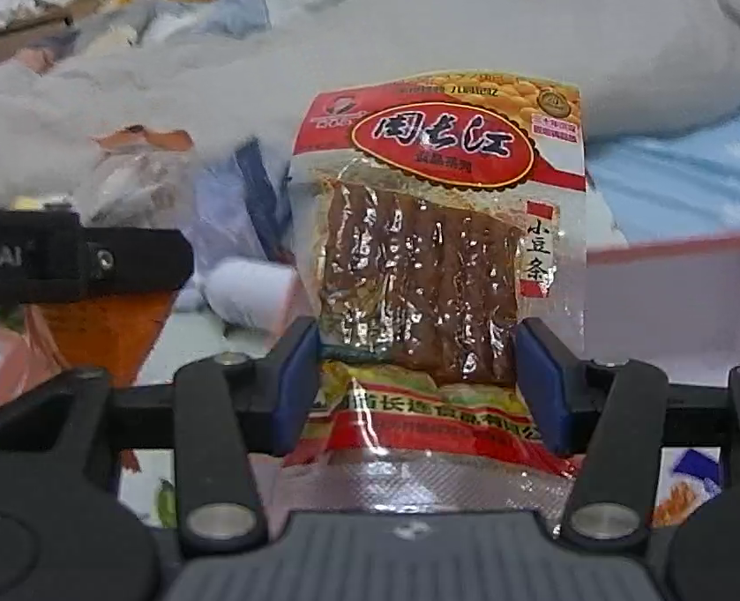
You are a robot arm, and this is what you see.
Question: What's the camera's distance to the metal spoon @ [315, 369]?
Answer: There isn't a metal spoon in this view.

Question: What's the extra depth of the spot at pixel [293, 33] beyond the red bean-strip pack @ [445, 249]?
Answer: 31.0in

